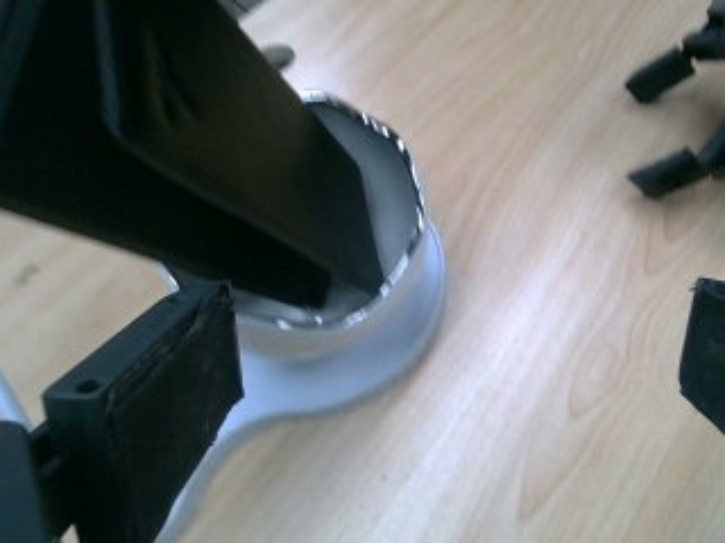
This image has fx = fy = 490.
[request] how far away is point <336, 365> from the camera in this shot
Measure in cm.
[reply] I'd estimate 27.4 centimeters.
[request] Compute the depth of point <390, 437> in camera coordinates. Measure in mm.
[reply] 258 millimeters from the camera.
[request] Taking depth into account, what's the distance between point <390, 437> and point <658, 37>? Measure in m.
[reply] About 0.377 meters, straight-line.
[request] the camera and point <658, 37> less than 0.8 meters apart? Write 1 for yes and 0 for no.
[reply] 1
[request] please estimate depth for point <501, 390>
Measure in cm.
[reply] Around 25.7 centimeters.
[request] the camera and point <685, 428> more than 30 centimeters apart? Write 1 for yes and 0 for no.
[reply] 0
